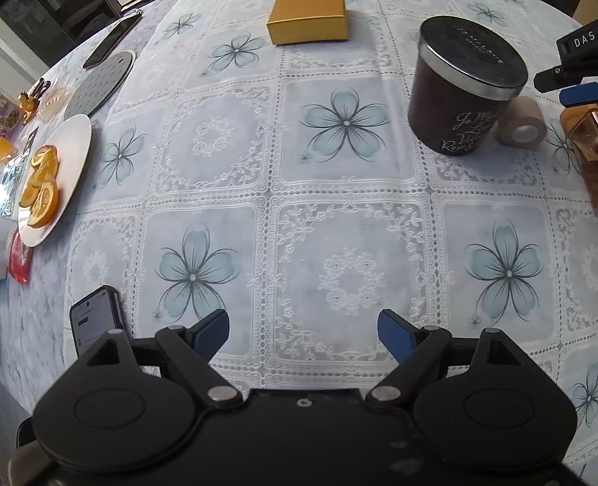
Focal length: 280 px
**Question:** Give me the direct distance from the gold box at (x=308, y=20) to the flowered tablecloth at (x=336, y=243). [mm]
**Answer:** It comes to 241 mm.

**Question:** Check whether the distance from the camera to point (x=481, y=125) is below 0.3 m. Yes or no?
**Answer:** yes

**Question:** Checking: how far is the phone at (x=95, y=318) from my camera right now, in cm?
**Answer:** Around 20.6 cm.

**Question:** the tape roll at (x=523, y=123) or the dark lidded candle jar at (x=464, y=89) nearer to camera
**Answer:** Pretty sure it's the dark lidded candle jar.

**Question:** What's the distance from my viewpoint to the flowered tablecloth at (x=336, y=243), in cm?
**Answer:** 20.3 cm from the camera.

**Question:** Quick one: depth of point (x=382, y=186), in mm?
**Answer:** Somewhere near 206 mm.

